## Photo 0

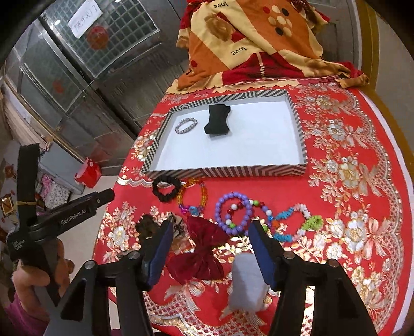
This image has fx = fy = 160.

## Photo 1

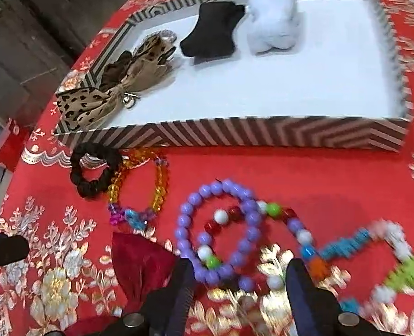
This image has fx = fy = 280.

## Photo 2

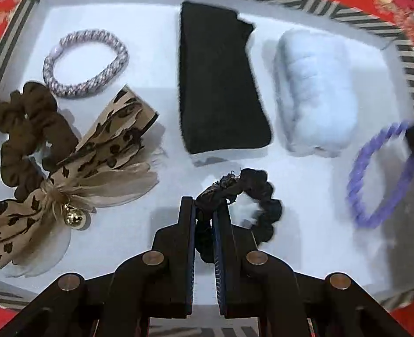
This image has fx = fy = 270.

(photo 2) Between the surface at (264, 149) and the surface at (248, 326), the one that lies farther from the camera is the surface at (264, 149).
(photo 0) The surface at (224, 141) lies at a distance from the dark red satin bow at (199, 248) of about 224 millimeters.
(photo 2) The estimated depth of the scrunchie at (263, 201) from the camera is 148 millimeters.
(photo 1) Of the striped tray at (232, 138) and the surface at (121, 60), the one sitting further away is the surface at (121, 60).
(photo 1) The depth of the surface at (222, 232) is 184 millimeters.
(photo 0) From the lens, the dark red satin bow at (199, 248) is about 228 millimeters away.
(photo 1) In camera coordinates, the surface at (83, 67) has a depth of 416 millimeters.
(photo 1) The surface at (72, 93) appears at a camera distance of 277 millimeters.
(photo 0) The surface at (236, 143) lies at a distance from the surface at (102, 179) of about 2400 millimeters.
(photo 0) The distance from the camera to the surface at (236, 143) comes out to 323 millimeters.
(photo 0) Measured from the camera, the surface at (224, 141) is 337 millimeters away.
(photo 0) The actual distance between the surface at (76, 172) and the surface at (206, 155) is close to 2809 millimeters.
